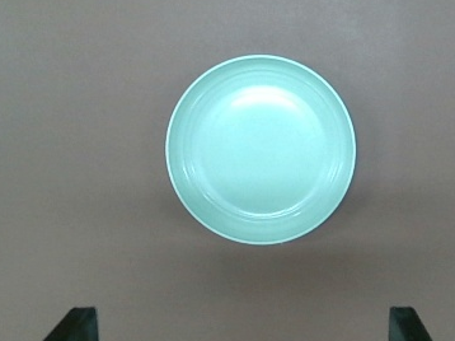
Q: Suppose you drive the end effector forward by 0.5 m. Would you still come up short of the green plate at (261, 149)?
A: no
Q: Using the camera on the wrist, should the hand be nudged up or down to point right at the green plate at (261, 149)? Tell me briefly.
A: Go up.
